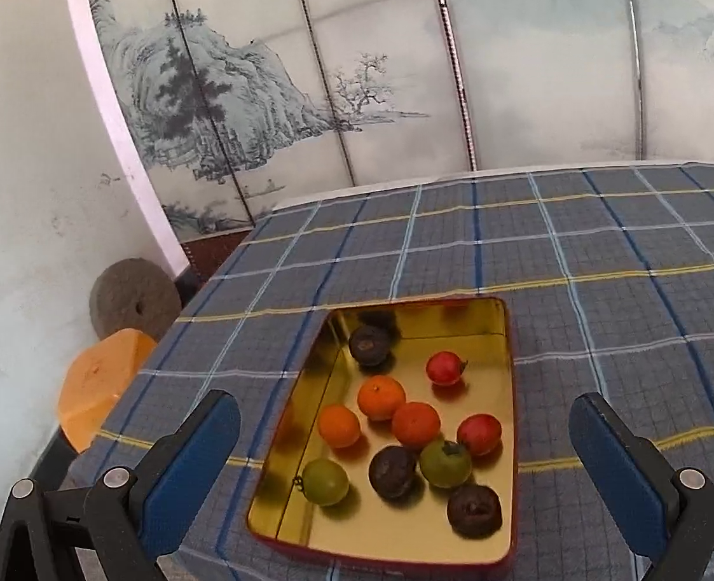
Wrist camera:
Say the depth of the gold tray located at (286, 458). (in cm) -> Depth: 29.4 cm.
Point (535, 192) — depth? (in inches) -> Its depth is about 23.0 in.
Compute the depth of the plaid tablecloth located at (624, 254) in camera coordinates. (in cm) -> Roughly 39.5 cm from the viewpoint.
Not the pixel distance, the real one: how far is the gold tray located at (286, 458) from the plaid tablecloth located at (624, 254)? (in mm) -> About 434 mm apart.
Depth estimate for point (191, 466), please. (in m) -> Around 0.084 m.
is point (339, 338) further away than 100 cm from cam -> No.
